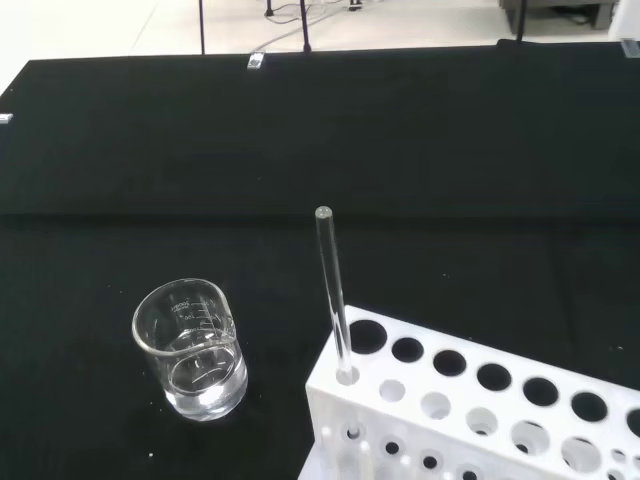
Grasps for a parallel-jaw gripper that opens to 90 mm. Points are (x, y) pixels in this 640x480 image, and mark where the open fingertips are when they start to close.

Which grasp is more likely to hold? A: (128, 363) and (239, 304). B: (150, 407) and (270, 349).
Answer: A

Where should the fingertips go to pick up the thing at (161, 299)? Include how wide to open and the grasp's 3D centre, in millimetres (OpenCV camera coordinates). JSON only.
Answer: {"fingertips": [[130, 364], [245, 314]], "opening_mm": 89, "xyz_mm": [-98, 72, 451]}

